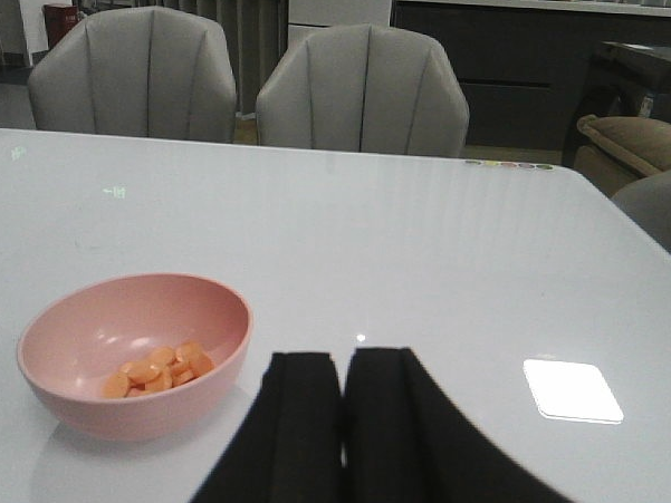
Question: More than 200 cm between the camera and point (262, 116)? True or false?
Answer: false

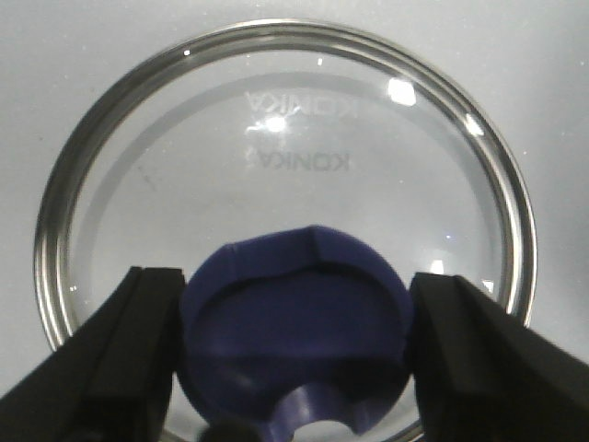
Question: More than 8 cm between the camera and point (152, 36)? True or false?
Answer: true

